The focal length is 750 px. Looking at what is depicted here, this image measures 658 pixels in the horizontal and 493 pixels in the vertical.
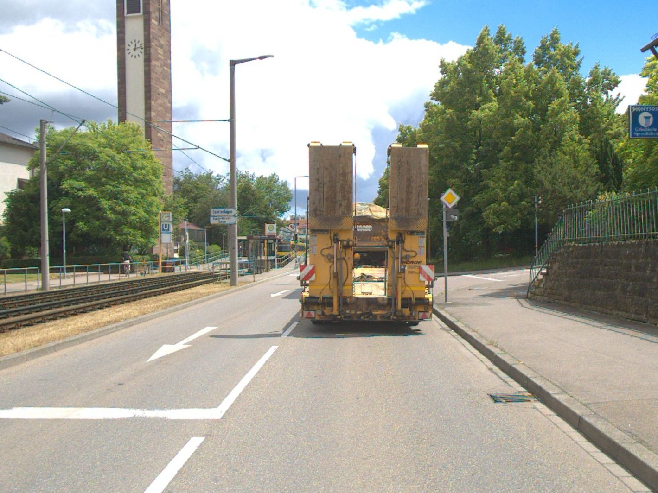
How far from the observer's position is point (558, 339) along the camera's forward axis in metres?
11.6

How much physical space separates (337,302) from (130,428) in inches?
294

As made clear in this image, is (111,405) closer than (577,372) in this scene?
Yes

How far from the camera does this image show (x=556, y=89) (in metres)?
42.8

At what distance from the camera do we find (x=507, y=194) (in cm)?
4249

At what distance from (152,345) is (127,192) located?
4695cm

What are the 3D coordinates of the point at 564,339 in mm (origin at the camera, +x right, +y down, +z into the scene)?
(3664, 1388, 11537)

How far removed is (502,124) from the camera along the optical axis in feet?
144

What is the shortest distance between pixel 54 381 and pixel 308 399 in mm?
3304

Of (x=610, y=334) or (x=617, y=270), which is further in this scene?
(x=617, y=270)

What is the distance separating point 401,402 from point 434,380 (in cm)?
154

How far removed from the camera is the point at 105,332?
544 inches

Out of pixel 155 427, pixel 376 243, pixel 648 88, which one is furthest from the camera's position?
pixel 648 88

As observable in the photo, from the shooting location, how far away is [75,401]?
26.0ft

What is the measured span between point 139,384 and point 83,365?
6.60 feet

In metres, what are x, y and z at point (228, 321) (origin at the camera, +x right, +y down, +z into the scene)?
(-2.21, 1.59, 16.60)

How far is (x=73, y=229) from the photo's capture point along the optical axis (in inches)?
2284

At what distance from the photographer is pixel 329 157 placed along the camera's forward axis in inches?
540

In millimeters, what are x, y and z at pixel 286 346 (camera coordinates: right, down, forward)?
(-700, 1574, 12352)

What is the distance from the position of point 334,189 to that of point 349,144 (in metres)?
0.83

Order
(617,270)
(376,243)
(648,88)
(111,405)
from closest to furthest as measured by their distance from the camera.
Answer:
(111,405)
(617,270)
(376,243)
(648,88)

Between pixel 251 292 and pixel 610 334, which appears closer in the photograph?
pixel 610 334

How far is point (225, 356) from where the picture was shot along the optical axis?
11.3 m
